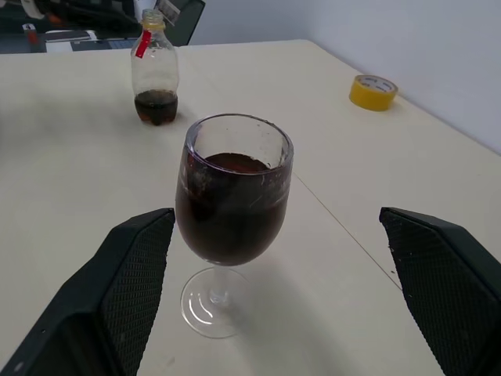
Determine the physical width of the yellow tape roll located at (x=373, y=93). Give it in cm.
8.4cm
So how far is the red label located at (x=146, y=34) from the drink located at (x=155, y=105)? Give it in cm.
9.1cm
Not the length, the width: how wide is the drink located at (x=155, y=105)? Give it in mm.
58mm
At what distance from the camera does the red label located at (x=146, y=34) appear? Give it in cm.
38.1cm
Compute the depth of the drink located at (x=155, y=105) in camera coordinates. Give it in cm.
43.4cm
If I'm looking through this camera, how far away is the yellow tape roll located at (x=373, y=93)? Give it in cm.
60.2cm
